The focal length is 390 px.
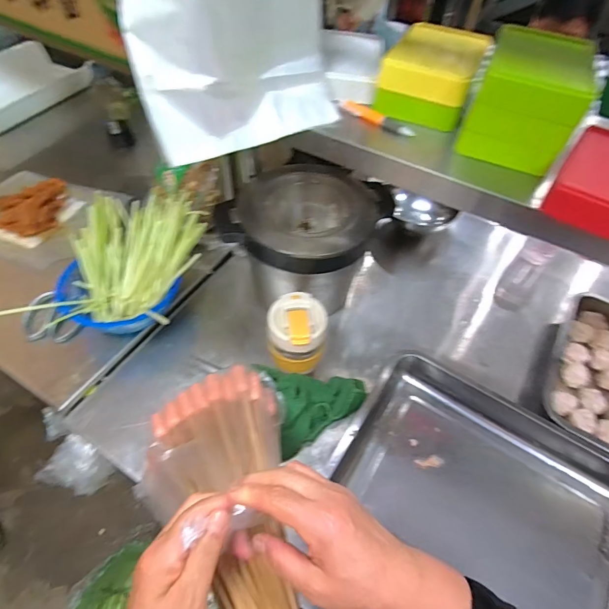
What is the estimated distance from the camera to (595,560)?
0.489 meters

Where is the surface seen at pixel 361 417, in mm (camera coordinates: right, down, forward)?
(79, 157, 542)

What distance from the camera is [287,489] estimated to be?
0.287 metres

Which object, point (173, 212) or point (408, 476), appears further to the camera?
point (173, 212)

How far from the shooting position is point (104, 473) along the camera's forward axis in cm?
59.4

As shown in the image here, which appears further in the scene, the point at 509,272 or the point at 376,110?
the point at 509,272

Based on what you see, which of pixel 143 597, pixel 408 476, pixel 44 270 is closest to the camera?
pixel 143 597

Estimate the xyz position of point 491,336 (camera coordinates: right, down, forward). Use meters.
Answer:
(0.327, 0.056, 0.681)

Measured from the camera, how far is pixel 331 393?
579 millimetres

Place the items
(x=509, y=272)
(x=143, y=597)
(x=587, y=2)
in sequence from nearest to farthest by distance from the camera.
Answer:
1. (x=143, y=597)
2. (x=509, y=272)
3. (x=587, y=2)

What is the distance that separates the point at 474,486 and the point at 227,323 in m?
0.450

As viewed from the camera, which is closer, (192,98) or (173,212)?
(192,98)

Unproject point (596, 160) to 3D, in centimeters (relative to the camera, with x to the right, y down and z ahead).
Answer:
(40.1, -19.7, 53.4)

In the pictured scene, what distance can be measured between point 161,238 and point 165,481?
368 mm

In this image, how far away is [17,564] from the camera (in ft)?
3.514

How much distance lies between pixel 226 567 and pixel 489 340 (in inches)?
21.44

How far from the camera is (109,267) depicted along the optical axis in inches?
25.55

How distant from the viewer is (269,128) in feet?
1.673

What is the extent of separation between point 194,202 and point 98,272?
205 millimetres

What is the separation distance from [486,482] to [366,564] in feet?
1.153

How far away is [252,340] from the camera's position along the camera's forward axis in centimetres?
65.9

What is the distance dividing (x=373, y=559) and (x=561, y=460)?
42.9 cm

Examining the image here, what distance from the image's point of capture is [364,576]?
0.260 m
